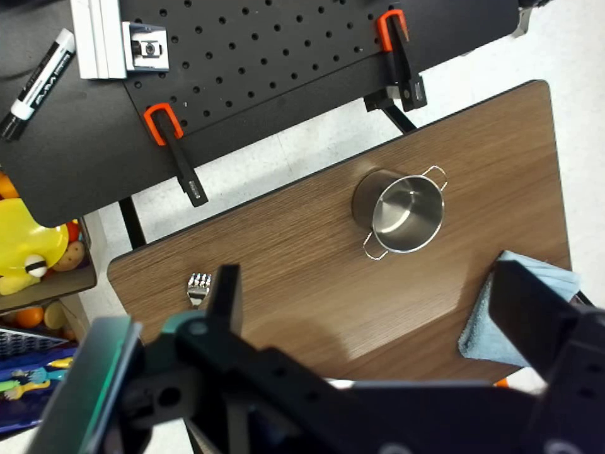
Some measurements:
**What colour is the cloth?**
The cloth is light blue.

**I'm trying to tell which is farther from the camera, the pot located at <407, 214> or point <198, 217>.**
Point <198, 217>

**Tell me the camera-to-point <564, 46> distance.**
1551 mm

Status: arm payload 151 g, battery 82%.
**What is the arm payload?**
The arm payload is 151 g.

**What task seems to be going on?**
Robot tabletop manipulation, perhaps tidying kitchen items

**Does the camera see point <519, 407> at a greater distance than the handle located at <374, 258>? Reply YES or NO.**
NO

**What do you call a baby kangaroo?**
A joey

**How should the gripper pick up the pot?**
Grasp its rim or a side handle gently

